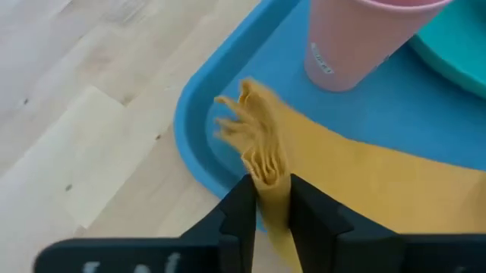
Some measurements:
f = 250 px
Query: In the photo, do the fingertips sit to the right or to the left of the yellow napkin at 419,194?
Result: left
Query: To reach the yellow napkin at 419,194 in this image, which way should the cup at 360,29 go vertically?
Result: down
Query: OK, so which way does the cup at 360,29 need to be slid to line up with the gripper, left or right in this view?
Result: left
